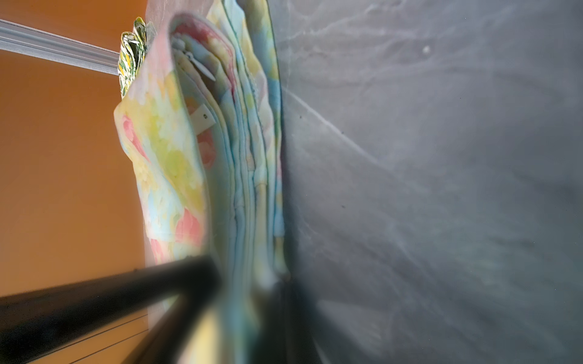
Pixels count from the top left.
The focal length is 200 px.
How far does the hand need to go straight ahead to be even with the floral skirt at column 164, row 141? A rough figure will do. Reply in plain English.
Estimated 4 centimeters.
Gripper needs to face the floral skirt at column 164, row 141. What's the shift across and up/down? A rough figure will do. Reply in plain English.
7 centimeters left and 5 centimeters up to line up with the floral skirt at column 164, row 141.
